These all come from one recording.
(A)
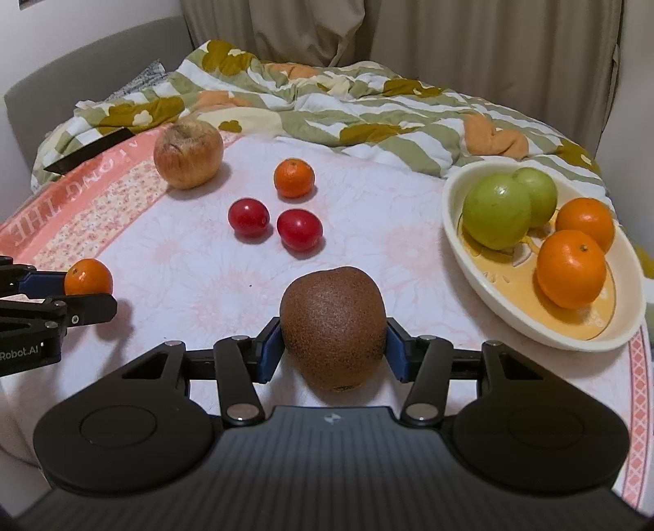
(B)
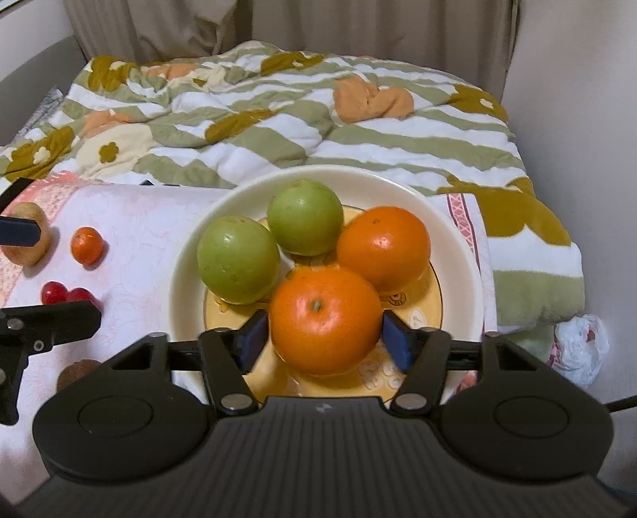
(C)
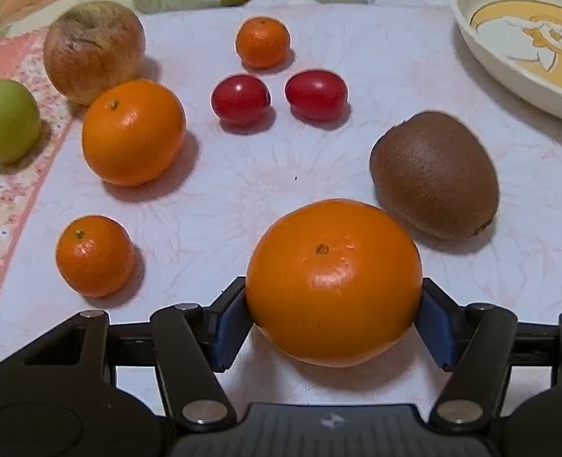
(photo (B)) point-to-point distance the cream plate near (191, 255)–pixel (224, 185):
0.365 meters.
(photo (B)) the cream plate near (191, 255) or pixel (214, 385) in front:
Pixel (214, 385).
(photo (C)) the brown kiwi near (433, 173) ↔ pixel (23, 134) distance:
0.243 meters.
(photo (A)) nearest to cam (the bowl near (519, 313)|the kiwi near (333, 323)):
The kiwi.
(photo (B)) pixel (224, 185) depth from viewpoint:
0.525 meters.
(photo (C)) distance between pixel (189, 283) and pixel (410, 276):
0.108 meters.
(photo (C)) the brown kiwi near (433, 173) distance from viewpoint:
0.173 meters.
